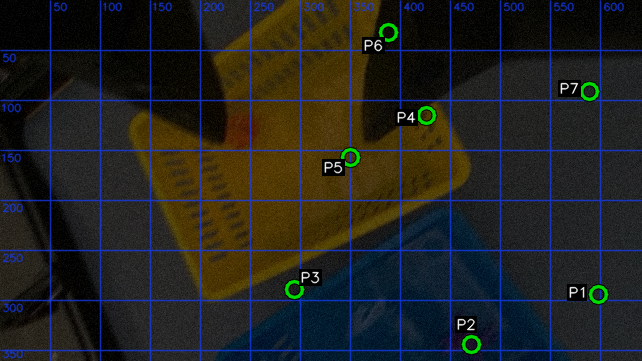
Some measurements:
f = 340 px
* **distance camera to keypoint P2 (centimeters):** 19.4
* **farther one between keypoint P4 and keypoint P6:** keypoint P4
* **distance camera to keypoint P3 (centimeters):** 23.2
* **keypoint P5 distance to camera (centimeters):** 21.3
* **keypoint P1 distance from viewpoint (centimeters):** 17.6
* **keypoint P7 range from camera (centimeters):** 17.2
